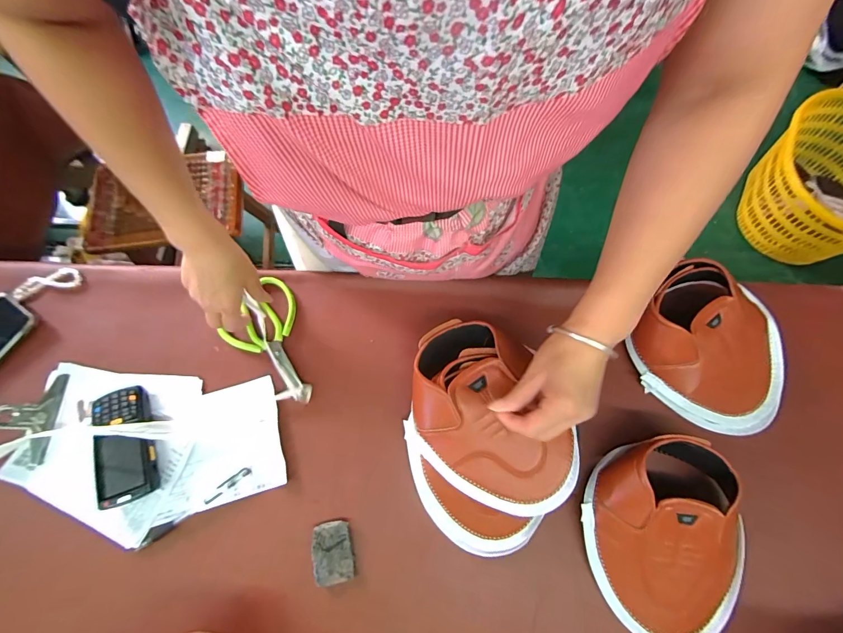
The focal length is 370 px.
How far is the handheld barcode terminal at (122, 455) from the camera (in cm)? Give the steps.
Opposite edges: (115, 390), (129, 503)
Real size ~ 15.1 cm
Apparent size = sqrt((129 - 115)**2 + (503 - 390)**2) = 114 px
Depth = focal length * real size / apparent size = 370 * 15.1 / 114 = 49.0 cm
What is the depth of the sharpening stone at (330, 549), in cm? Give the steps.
Opposite edges: (333, 520), (333, 586)
Real size ~ 8.3 cm
Apparent size = 586 - 520 = 66 px
Depth = focal length * real size / apparent size = 370 * 8.3 / 66 = 46.5 cm
